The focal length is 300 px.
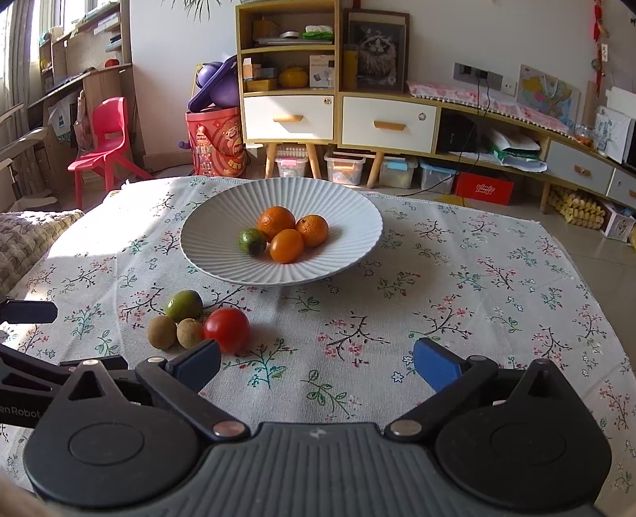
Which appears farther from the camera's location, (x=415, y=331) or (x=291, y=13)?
(x=291, y=13)

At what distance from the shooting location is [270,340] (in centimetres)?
23.2

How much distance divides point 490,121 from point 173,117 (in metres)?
1.586

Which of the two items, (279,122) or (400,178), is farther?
(400,178)

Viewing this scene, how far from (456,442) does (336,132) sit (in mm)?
1182

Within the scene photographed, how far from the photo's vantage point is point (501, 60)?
98.1 centimetres

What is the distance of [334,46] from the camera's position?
0.910 metres

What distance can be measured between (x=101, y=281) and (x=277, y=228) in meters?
0.218

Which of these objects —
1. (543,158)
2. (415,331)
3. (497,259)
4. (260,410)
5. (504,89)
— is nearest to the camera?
(260,410)

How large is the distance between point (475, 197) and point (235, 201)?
1180 mm

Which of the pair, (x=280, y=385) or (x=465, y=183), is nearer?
(x=280, y=385)

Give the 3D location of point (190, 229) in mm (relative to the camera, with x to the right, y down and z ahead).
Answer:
(-136, -32, 300)

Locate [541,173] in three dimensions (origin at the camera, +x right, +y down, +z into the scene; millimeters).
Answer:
(979, -383, 1009)

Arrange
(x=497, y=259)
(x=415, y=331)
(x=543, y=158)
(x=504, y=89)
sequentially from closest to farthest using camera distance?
1. (x=415, y=331)
2. (x=497, y=259)
3. (x=543, y=158)
4. (x=504, y=89)

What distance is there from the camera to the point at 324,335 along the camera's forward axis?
0.770 feet

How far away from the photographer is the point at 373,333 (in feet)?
0.789

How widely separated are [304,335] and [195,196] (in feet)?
1.007

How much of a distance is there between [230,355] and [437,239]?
11.16 inches

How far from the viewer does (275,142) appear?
116.9 cm

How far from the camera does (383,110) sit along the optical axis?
3.338 ft

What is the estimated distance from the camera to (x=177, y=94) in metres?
1.305

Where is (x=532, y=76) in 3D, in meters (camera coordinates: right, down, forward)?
(1.048, -0.905, 0.980)

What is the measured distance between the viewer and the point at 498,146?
1056 millimetres
